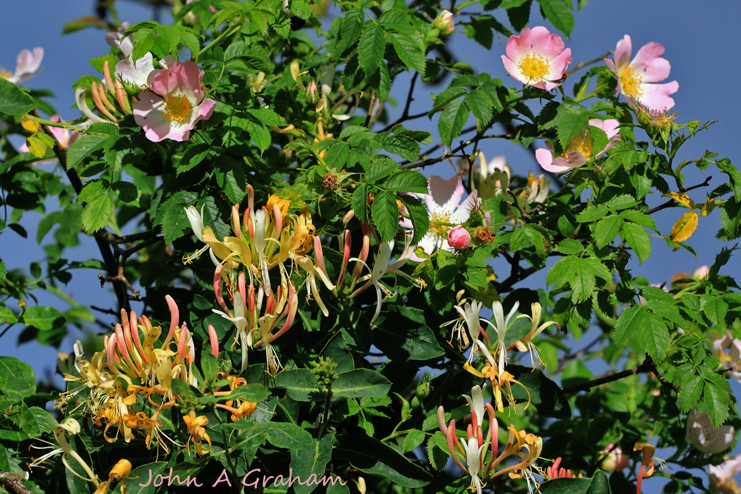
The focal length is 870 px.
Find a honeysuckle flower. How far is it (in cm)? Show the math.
Pixel: (385, 270)
Opposite edges: (370, 323), (408, 232)
Size in the image = sqrt((408 - 370)**2 + (323 - 232)**2) = 99 px
Real size ~ 5.7 cm
Distance = focal length * real size / size in the image = 870 * 5.7 / 99 = 50.1 cm
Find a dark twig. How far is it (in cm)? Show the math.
Pixel: (452, 152)
Opposite edges: (401, 168), (507, 134)
Size in the image = sqrt((507 - 401)**2 + (168 - 134)**2) = 111 px
Real size ~ 7.8 cm
Distance = focal length * real size / size in the image = 870 * 7.8 / 111 = 61.1 cm
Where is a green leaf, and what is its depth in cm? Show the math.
Pixel: (382, 460)
Opposite edges: (338, 438), (428, 483)
Size in the image = sqrt((428 - 338)**2 + (483 - 438)**2) = 101 px
Real size ~ 5.6 cm
Distance = focal length * real size / size in the image = 870 * 5.6 / 101 = 48.2 cm
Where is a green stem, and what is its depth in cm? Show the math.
Pixel: (217, 41)
Opposite edges: (192, 58), (241, 23)
Size in the image = sqrt((241 - 192)**2 + (58 - 23)**2) = 60 px
Real size ~ 3.5 cm
Distance = focal length * real size / size in the image = 870 * 3.5 / 60 = 50.8 cm
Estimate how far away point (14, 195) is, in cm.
66.4
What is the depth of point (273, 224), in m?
0.479
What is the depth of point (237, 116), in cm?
51.8
